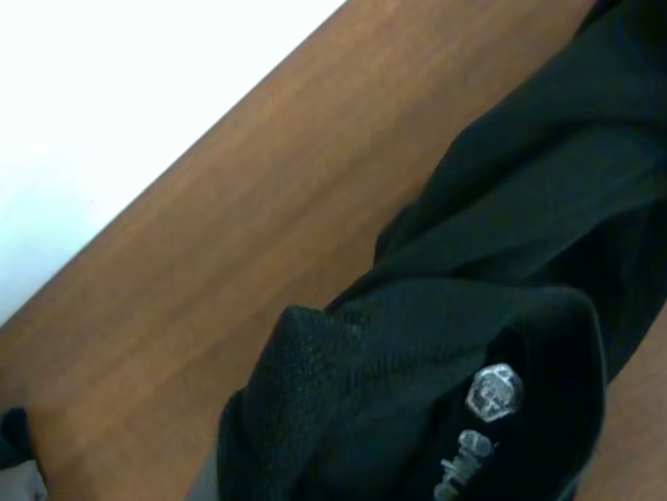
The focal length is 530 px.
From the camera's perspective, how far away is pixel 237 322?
384 millimetres

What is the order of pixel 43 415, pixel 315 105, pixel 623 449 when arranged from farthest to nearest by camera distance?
pixel 43 415, pixel 315 105, pixel 623 449

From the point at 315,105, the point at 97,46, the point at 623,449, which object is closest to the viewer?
the point at 623,449

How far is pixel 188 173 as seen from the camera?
42.5 cm

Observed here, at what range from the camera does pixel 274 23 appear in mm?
386

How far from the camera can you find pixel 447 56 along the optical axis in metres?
0.37

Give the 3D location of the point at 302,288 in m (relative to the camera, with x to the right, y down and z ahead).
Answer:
(-0.023, 0.027, 0.373)

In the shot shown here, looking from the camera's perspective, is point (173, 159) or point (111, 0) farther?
point (173, 159)

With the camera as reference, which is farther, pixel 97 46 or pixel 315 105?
pixel 315 105

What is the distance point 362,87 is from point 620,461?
0.28 metres

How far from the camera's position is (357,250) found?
36.5cm

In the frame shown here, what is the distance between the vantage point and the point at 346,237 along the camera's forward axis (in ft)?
1.21

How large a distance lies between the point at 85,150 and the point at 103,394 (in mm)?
197

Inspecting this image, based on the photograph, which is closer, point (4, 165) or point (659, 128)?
point (659, 128)

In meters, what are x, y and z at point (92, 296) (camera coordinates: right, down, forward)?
(-0.210, 0.040, 0.436)

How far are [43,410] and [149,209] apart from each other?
0.20m

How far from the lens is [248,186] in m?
0.40

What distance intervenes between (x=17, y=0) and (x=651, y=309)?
0.37 metres

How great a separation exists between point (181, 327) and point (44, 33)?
221mm

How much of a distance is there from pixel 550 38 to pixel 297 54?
173mm

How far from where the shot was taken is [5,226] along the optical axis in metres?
0.38

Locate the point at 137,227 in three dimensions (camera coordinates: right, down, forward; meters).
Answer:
(-0.166, -0.020, 0.433)

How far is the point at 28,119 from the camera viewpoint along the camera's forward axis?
324mm
